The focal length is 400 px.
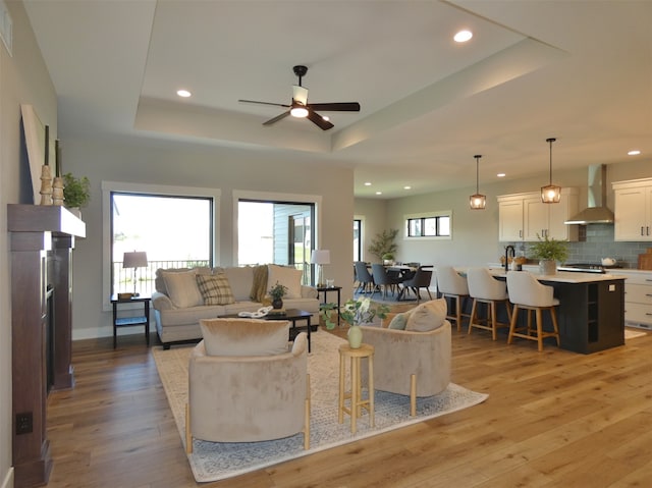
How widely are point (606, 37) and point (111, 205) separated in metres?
6.02

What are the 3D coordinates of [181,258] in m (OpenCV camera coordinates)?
(-2.36, 0.23, 6.58)

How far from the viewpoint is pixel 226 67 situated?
13.3 ft

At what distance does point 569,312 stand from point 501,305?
3.71 feet

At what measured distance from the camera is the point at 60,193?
8.19ft

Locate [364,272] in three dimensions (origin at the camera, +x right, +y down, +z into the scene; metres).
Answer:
(0.95, 0.71, 10.00)

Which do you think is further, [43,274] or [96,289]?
[96,289]

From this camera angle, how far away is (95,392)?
11.9 ft

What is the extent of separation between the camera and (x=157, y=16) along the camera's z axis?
313 centimetres

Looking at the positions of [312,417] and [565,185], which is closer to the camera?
[312,417]

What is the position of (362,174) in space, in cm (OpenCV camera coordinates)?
(77, -147, 852)

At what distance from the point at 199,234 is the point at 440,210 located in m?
6.94

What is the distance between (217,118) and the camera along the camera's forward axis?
5.66 meters

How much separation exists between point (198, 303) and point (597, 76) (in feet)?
16.6

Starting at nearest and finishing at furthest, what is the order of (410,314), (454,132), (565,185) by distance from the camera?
(410,314) → (454,132) → (565,185)

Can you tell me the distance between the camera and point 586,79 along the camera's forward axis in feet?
12.0

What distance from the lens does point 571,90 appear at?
153 inches

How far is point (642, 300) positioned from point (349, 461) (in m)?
6.25

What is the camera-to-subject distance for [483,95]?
3992mm

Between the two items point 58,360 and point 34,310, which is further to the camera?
point 58,360

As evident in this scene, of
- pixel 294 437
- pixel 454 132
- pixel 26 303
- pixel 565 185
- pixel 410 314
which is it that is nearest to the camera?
pixel 26 303

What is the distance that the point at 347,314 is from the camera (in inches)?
115

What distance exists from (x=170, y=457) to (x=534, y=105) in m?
4.62
